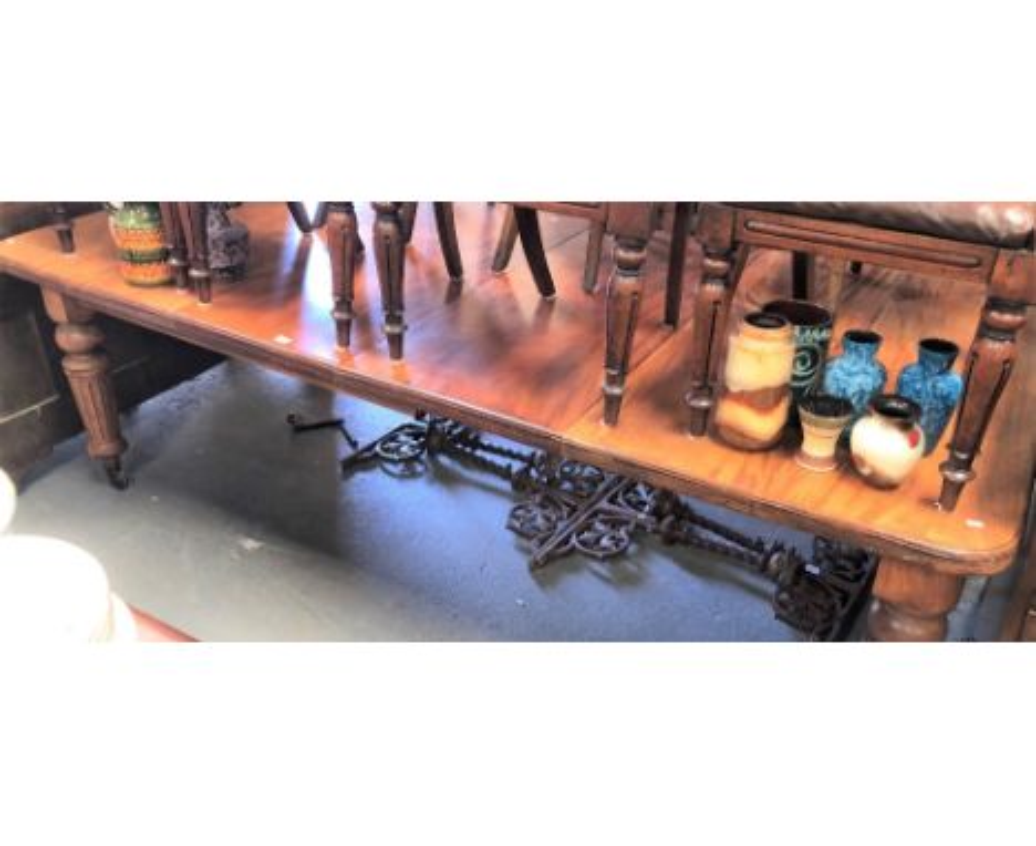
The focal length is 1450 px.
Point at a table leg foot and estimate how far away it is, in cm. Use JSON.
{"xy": [89, 382], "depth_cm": 387.5}
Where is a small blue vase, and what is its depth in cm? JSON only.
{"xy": [933, 386], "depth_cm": 284.3}
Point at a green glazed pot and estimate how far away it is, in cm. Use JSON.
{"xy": [140, 244], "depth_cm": 355.4}
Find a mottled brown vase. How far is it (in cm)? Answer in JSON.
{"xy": [755, 382], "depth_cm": 281.9}
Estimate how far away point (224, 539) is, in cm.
383.4
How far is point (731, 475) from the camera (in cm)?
284.0
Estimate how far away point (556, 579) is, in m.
3.684
